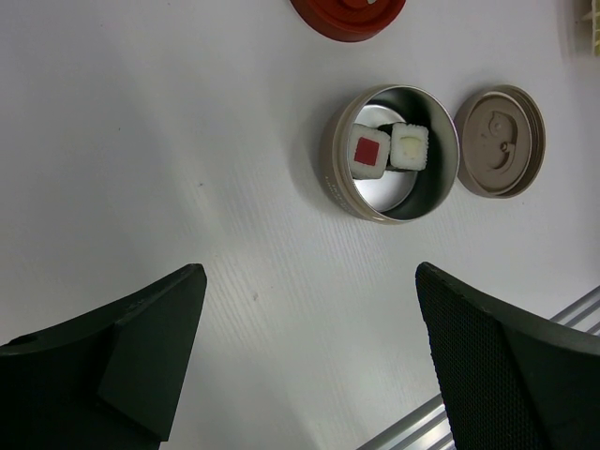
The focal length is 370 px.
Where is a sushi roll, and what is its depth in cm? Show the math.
Position in the image: (369, 142)
Endpoints: (369, 127), (369, 178)
Span in pixels = 178 - 127 = 51 px
True span ≈ 4.2 cm
Depth = focal length · true span / span in pixels = 370 · 4.2 / 51 = 30.5 cm
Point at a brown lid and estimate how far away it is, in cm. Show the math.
Position in the image: (499, 121)
Endpoints: (498, 86), (504, 197)
Span in pixels = √((504 - 498)² + (197 - 86)²) = 111 px
True span ≈ 11.6 cm
Depth = focal length · true span / span in pixels = 370 · 11.6 / 111 = 38.7 cm
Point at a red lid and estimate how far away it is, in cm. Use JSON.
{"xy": [347, 21], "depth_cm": 30.8}
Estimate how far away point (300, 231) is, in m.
0.32
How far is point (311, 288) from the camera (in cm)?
33.2
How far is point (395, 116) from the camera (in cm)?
34.0
